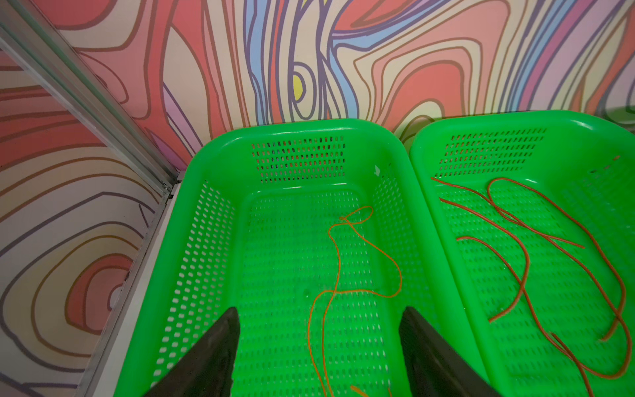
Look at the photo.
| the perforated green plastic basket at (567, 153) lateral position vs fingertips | right by 34.0 centimetres |
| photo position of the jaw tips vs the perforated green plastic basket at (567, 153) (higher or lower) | lower |
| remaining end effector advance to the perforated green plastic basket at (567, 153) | 22.6 centimetres |
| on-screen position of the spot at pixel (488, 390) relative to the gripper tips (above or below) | below |
